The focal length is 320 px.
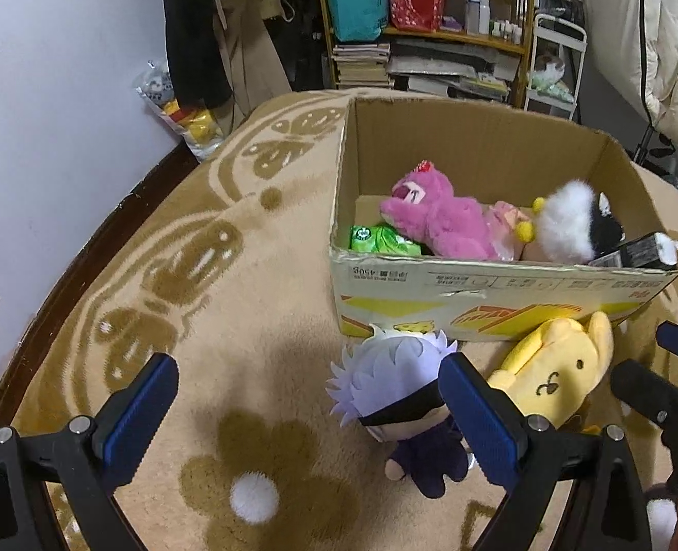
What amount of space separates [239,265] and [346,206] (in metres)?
0.126

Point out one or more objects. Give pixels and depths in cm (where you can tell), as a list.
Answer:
- yellow plush (555, 368): 15.7 cm
- white-haired doll (396, 392): 16.7 cm
- cardboard box (478, 285): 14.8 cm
- white wall (30, 134)
- pink plush (432, 223): 20.4 cm
- black-and-white fluffy plush (571, 226): 16.5 cm

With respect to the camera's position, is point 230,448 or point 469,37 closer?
point 230,448

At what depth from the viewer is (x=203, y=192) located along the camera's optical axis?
14.26 inches

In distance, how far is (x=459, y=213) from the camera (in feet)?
0.648

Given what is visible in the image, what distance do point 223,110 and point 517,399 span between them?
113.3cm

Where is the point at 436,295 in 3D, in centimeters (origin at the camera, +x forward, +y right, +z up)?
(16.2, 5.1, -1.1)

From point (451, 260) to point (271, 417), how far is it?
158 mm

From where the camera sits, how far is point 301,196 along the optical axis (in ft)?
1.019

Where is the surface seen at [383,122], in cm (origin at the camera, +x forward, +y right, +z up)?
(22.6, 3.7, 11.8)

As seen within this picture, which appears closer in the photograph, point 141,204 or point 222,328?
point 222,328

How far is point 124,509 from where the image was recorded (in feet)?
0.484

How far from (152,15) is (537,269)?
51.44 inches

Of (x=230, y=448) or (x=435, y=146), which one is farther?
(x=435, y=146)

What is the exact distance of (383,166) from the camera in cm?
26.6

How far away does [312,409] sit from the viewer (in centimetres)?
20.5

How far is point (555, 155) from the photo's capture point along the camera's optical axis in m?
0.222

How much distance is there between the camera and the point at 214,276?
0.890 ft
